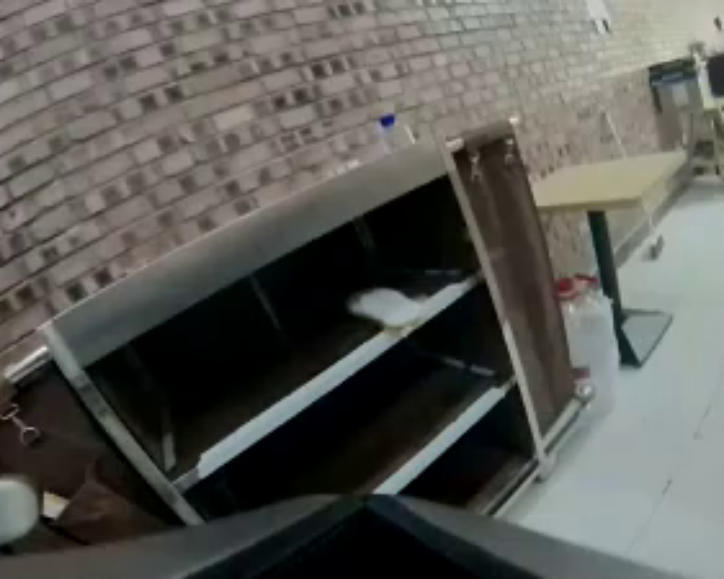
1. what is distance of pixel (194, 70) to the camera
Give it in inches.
38.6in
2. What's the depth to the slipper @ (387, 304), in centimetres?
83.1cm
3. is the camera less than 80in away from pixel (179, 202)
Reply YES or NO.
YES
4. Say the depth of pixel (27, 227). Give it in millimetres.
804mm
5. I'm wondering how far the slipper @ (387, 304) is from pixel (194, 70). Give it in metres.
0.850m
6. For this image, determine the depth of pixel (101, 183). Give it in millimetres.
890mm
